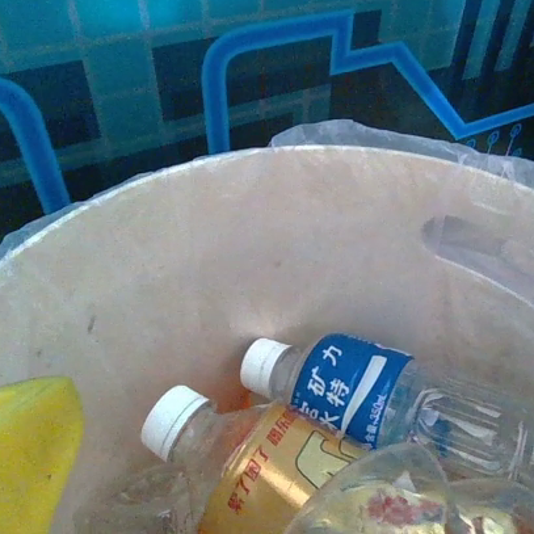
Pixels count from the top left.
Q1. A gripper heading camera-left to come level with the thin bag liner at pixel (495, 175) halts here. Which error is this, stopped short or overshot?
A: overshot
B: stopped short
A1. A

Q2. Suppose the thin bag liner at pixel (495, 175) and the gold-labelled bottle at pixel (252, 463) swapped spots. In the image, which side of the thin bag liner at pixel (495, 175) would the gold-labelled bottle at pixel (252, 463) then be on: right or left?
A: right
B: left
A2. A

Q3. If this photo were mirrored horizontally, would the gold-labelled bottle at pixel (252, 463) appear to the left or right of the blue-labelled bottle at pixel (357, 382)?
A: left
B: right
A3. B

